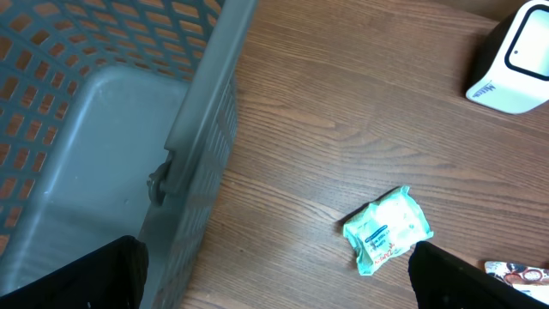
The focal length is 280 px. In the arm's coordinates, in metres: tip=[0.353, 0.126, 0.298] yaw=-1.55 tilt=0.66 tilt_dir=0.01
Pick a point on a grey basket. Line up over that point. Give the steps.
Grey basket: at (107, 59)
Going straight down, the gripper lands at: (272, 222)
Offset right in the picture ~ -0.231 m
Offset up in the picture ~ 0.220 m
Picture right, in the arm's axes = (cos(yaw), sin(yaw)) = (cos(-1.55), sin(-1.55)) = (0.021, -1.000)
Picture up, in the arm's axes = (-sin(yaw), cos(yaw)) = (1.000, 0.021)
Move = offset right * picture right + offset up * picture up = -0.231 * (0.021, -1.000) + 0.220 * (1.000, 0.021) = (0.215, 0.236) m
Target = tip + move = (0.353, 0.126) + (0.215, 0.236) = (0.568, 0.362) m
Length of the move = sqrt(0.215**2 + 0.236**2) = 0.319 m
Lined up already (within 0.02 m)? 0.319 >= 0.02, so no
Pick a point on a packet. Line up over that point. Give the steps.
Packet: at (388, 227)
Going straight down, the gripper lands at: (272, 222)
Offset right in the picture ~ 0.154 m
Offset up in the picture ~ -0.004 m
Picture right, in the arm's axes = (cos(yaw), sin(yaw)) = (cos(-1.55), sin(-1.55)) = (0.021, -1.000)
Picture up, in the arm's axes = (-sin(yaw), cos(yaw)) = (1.000, 0.021)
Move = offset right * picture right + offset up * picture up = 0.154 * (0.021, -1.000) + (-0.004) * (1.000, 0.021) = (-0.001, -0.154) m
Target = tip + move = (0.353, 0.126) + (-0.001, -0.154) = (0.352, -0.028) m
Length of the move = sqrt((-0.001)**2 + (-0.154)**2) = 0.154 m
Lined up already (within 0.02 m)? 0.154 >= 0.02, so no
